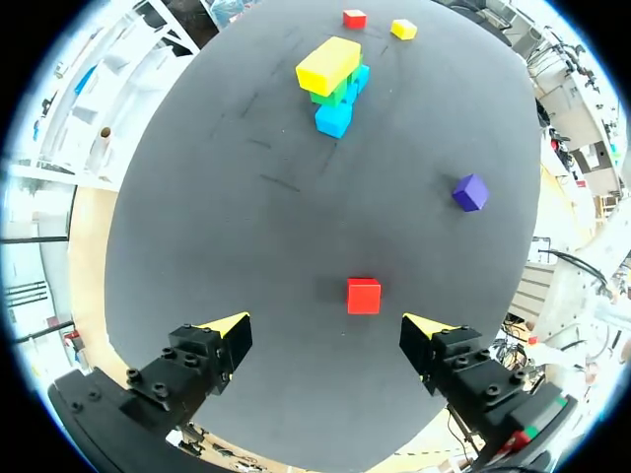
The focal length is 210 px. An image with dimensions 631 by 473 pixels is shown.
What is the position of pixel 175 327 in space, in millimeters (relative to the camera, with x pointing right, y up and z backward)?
(-221, -128, -227)

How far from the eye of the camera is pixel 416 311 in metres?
0.215

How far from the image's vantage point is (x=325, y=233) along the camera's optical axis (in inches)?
8.56

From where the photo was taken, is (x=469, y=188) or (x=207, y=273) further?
(x=207, y=273)

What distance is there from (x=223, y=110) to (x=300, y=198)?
17.6 cm

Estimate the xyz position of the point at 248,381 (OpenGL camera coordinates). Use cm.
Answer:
(-10.5, -19.5, -22.5)

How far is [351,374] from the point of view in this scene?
0.219 metres

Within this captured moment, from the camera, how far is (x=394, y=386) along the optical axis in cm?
21.7

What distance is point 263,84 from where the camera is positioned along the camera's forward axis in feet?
0.711

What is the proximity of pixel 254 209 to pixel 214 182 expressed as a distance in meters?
0.068

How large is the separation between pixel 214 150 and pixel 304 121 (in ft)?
0.394

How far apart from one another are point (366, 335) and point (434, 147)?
0.784 ft

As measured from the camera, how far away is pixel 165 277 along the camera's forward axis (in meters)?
0.227

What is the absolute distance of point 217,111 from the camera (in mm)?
220

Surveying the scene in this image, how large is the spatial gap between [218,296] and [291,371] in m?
0.132

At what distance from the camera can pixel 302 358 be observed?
8.71 inches

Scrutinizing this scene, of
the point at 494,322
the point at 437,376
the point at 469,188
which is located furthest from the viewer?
the point at 494,322

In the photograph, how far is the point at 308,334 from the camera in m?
0.220

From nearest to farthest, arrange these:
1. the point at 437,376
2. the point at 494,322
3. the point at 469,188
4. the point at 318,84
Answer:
the point at 437,376, the point at 318,84, the point at 469,188, the point at 494,322

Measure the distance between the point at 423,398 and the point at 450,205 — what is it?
0.904 feet

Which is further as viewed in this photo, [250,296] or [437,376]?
[250,296]

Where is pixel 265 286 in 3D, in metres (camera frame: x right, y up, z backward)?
(-0.066, -0.050, -0.221)

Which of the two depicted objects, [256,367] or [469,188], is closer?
[469,188]
